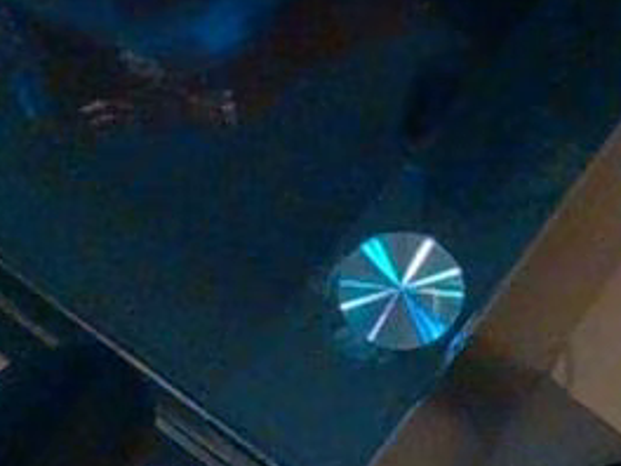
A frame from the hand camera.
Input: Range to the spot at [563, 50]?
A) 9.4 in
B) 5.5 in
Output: A) 9.4 in
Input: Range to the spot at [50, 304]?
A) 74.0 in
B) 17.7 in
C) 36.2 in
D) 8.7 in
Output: D) 8.7 in
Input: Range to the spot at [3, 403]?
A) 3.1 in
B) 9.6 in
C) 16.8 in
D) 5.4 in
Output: A) 3.1 in
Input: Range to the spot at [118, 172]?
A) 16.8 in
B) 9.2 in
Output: B) 9.2 in
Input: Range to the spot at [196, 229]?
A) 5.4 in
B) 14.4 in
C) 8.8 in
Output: C) 8.8 in
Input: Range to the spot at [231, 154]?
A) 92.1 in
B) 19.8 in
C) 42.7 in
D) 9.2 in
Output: D) 9.2 in
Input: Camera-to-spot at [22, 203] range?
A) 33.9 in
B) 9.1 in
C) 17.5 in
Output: B) 9.1 in
